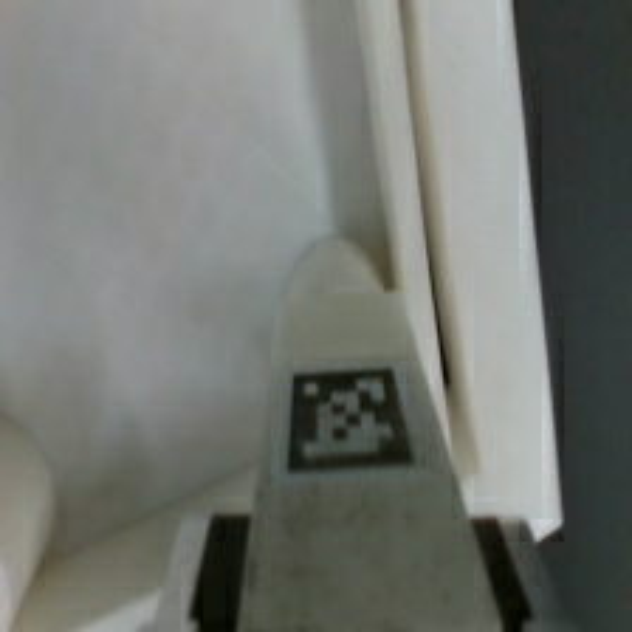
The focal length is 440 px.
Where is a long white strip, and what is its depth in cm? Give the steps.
Position in the image: (461, 55)
Edges: (441, 271), (533, 261)
Span in pixels = sqrt((533 - 441)**2 + (271 - 261)**2) = 93 px
True span ~ 2.2 cm
Depth = focal length * true span / span in pixels = 440 * 2.2 / 93 = 10.4 cm
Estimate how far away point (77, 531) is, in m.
0.15
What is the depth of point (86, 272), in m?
0.13
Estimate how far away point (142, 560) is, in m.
0.14
